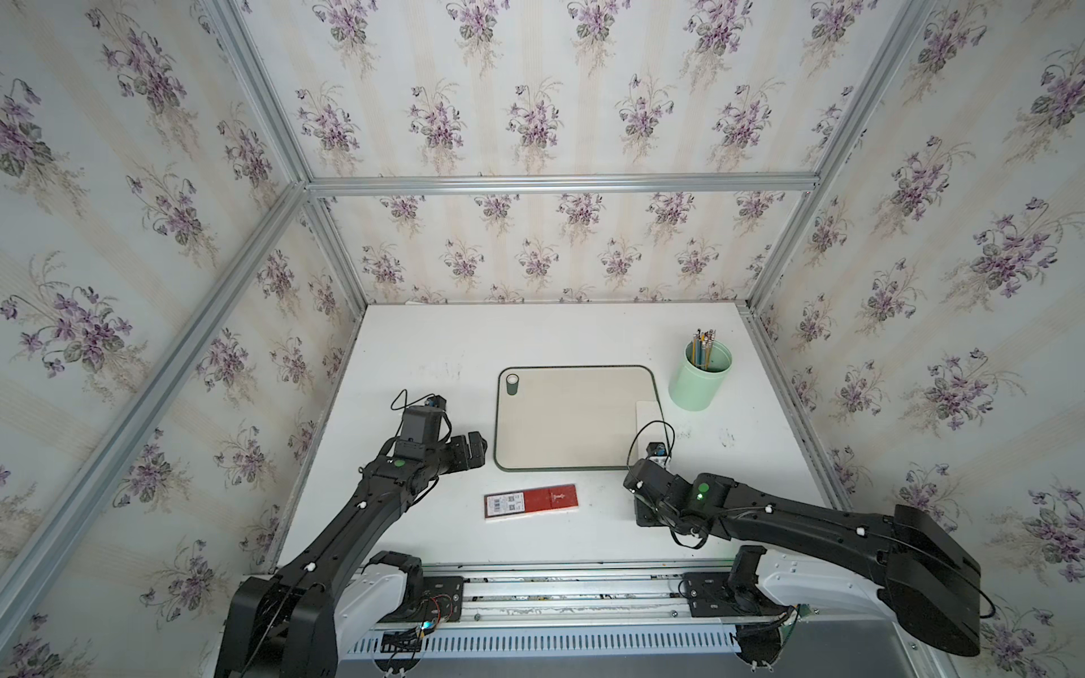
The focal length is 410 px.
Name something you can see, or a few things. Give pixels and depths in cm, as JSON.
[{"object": "red flat box", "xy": [541, 501], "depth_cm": 84.8}, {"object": "coloured pencils bundle", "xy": [702, 340], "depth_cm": 90.7}]
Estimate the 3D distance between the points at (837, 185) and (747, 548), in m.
0.822
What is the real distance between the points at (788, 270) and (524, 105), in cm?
81.9
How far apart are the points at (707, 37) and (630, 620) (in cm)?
108.3
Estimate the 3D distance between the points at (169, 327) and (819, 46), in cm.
124.2
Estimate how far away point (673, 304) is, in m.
1.263
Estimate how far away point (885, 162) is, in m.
0.803
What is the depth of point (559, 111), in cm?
88.1
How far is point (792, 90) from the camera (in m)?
0.850
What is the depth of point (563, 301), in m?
1.271
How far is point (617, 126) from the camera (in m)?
0.903
